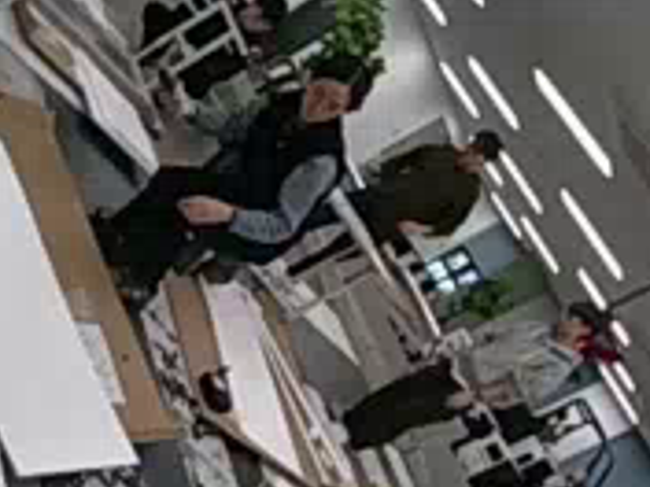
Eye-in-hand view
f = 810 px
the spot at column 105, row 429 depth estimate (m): 2.17
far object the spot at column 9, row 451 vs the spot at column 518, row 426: spot at column 518, row 426
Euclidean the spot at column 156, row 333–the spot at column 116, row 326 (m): 0.44
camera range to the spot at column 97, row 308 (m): 2.55
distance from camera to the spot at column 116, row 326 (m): 2.61
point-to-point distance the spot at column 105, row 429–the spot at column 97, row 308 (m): 0.51
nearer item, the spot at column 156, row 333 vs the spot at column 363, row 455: spot at column 156, row 333
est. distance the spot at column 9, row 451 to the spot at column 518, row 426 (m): 8.05
